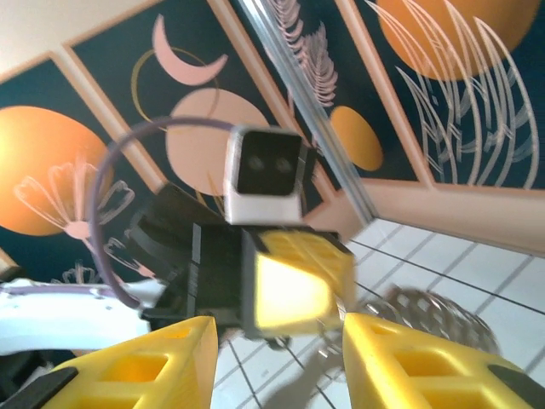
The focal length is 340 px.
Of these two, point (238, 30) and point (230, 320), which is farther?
point (238, 30)

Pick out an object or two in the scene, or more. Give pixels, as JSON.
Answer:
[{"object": "keyring", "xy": [434, 313]}]

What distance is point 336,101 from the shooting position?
784 mm

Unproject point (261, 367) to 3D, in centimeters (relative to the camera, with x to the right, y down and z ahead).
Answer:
(-2.1, 31.9, 67.0)

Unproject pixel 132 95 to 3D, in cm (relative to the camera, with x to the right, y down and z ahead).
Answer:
(-30.3, -24.5, 72.5)

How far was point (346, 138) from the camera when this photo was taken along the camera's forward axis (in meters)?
0.848

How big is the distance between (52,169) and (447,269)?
0.805 metres

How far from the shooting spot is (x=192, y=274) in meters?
0.198

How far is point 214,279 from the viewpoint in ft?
0.657

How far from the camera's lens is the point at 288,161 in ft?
0.691

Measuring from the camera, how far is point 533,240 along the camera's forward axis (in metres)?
0.555

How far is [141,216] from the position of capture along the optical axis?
27.3 cm

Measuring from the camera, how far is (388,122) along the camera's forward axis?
0.680 m

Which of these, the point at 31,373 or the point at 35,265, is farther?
the point at 35,265

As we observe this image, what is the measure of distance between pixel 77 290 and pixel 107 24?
1.979 feet

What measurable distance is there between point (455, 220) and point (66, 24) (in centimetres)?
87.9

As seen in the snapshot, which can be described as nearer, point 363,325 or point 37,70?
point 363,325

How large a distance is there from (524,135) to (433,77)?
0.158 metres
